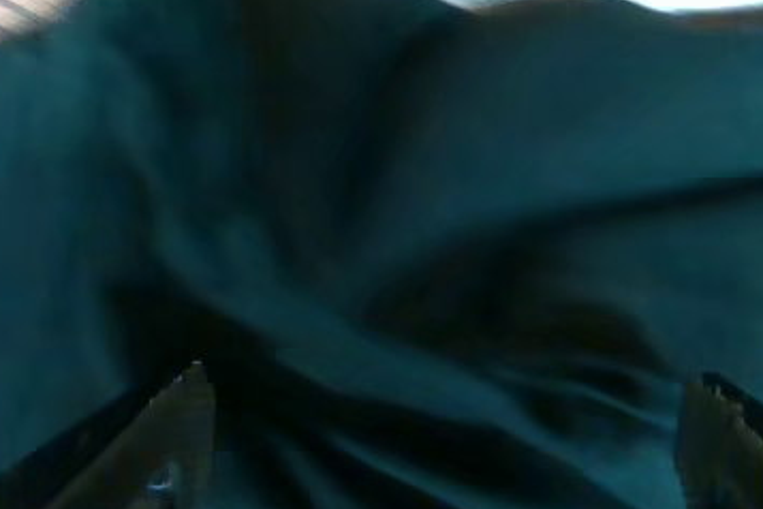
**Question:** Is the gripper pointing at the dark fabric @ (469, 219) tightly enough, meaning within 0.78 inches?
**Answer:** yep

**Question:** After a 0.6 inches push forward along its pointing axis, is the end effector still shy of the dark fabric @ (469, 219)?
**Answer:** yep

